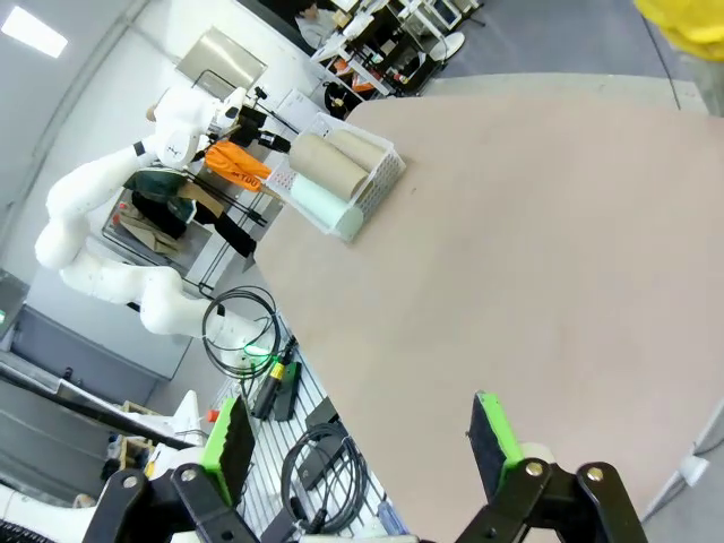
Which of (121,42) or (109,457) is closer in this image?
(109,457)

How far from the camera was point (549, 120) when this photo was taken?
1.777ft

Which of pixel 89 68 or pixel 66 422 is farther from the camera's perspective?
pixel 89 68

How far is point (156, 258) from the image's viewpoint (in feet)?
12.941

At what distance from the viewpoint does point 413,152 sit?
793 mm

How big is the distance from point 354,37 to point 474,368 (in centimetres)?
292.5

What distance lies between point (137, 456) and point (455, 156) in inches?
125.70

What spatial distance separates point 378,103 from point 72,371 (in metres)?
5.001

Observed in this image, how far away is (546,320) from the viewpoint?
0.413 meters

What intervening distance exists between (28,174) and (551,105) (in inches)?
183.37

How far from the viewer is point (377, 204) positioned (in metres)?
0.790

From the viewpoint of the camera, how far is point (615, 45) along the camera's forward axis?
1620 mm

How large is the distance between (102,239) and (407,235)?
161.35 inches

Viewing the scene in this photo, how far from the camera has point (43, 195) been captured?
335.7 cm

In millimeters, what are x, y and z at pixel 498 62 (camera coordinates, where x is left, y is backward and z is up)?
(-894, -2366, 1487)

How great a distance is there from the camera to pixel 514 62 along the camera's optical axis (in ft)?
7.319

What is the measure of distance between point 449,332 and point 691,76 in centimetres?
176.9

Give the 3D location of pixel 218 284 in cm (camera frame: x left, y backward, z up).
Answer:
(161.3, -437.5, 1.3)

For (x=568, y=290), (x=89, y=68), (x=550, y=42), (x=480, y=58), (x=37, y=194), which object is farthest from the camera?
(x=37, y=194)

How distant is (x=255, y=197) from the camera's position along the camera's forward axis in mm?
4307

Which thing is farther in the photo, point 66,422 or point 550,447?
point 66,422

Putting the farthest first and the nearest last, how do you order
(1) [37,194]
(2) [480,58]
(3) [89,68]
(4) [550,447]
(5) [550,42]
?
(1) [37,194] → (3) [89,68] → (2) [480,58] → (5) [550,42] → (4) [550,447]

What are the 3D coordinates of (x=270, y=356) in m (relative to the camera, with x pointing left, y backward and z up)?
(0.252, -1.082, -0.192)
